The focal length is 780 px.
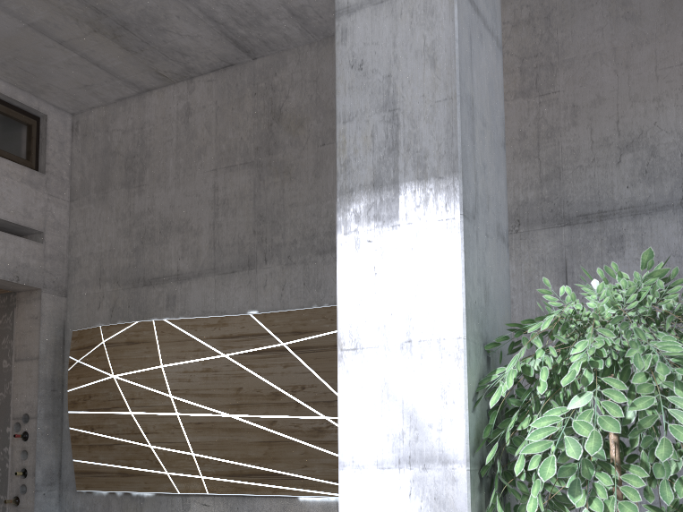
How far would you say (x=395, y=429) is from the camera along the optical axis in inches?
88.5

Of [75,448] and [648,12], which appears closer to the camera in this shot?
[648,12]

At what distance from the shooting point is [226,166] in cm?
712

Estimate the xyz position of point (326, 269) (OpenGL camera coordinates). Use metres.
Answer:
(-0.13, -0.12, -6.42)

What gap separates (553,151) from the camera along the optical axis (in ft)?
19.0

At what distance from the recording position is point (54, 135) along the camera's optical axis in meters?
7.92

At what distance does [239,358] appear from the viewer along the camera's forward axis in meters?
6.50

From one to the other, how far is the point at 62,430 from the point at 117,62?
3476 millimetres

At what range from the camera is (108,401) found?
6813 mm

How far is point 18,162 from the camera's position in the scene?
7.55 m

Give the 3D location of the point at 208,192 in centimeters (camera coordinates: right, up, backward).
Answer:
(-120, 57, -716)

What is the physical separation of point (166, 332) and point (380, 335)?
186 inches

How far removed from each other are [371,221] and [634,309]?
0.79 metres

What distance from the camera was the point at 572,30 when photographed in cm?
594

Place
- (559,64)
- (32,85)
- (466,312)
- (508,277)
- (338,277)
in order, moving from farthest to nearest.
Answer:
1. (32,85)
2. (559,64)
3. (508,277)
4. (338,277)
5. (466,312)

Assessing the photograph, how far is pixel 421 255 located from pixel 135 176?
576cm

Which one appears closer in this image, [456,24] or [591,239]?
[456,24]

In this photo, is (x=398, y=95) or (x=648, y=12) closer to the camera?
(x=398, y=95)

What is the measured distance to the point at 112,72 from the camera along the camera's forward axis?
7.36 meters

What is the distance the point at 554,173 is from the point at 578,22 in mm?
1077

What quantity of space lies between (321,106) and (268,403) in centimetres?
251

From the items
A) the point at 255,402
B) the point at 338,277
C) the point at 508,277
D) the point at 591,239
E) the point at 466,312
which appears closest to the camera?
the point at 466,312

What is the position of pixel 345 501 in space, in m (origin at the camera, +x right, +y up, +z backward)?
(0.02, -0.73, -2.26)
